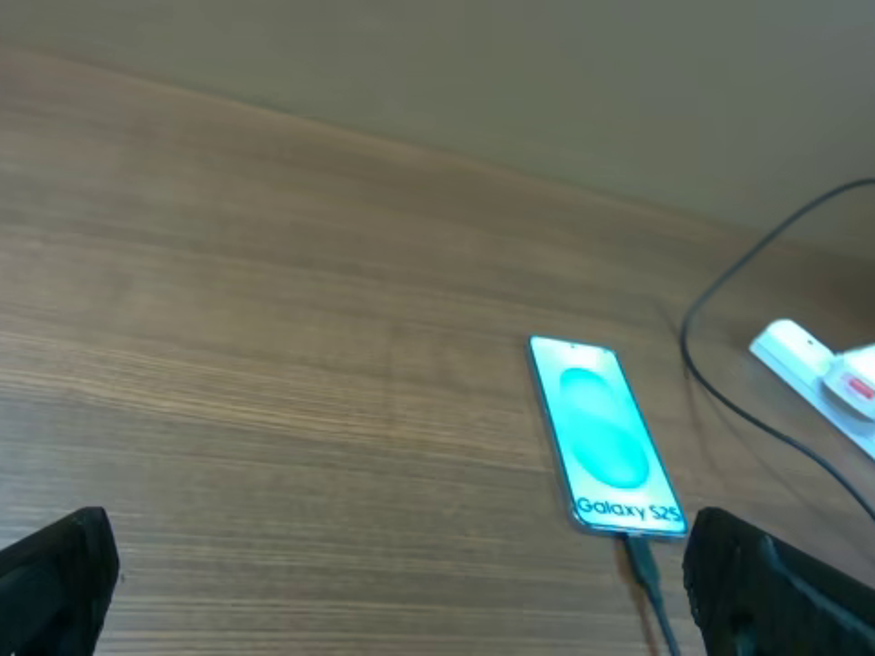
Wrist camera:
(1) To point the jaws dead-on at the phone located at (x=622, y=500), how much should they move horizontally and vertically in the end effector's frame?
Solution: 12.1 centimetres right; 15.9 centimetres down
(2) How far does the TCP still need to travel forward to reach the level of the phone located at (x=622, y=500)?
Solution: 18.5 centimetres
